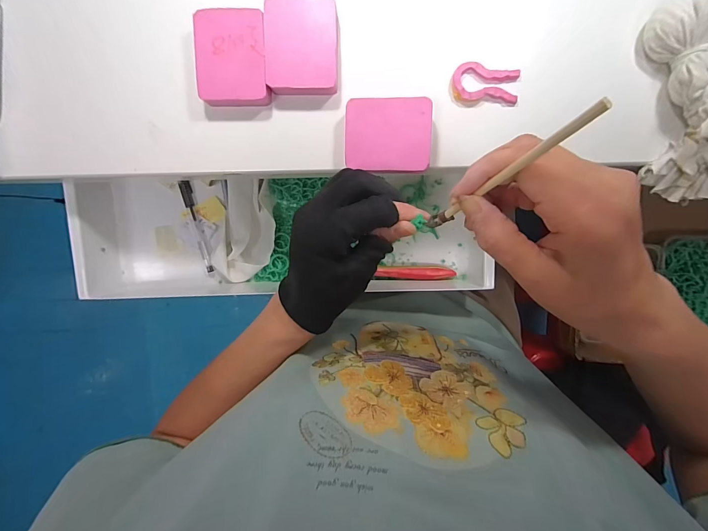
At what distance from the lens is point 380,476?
0.187 m

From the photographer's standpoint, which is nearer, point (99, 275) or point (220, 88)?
point (220, 88)

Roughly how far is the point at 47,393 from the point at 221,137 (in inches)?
60.36

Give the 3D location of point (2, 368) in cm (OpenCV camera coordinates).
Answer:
(-121.6, 35.4, 123.9)

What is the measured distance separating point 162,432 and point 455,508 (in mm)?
256

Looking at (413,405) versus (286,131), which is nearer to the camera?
(413,405)

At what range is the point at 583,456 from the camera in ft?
0.714

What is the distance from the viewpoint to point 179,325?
1.127 metres

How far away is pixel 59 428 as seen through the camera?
1.327 meters

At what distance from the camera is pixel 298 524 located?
0.552 ft

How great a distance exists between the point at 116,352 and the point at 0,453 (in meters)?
0.433

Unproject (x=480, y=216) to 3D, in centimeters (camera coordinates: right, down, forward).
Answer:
(6.7, -2.6, 18.1)

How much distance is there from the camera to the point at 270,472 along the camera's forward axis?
0.187 metres

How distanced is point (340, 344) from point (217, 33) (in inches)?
11.05

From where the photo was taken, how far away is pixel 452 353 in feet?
0.980

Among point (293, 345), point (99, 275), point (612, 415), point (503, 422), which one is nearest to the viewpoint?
point (503, 422)

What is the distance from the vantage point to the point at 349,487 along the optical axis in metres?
0.183

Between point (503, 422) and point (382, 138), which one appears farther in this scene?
point (382, 138)

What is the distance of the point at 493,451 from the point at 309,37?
0.327m

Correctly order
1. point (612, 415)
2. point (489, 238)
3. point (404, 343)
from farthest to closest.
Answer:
point (612, 415), point (404, 343), point (489, 238)

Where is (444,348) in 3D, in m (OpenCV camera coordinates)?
(0.081, 0.074, 0.308)

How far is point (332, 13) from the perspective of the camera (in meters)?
0.275

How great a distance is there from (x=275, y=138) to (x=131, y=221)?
248 millimetres
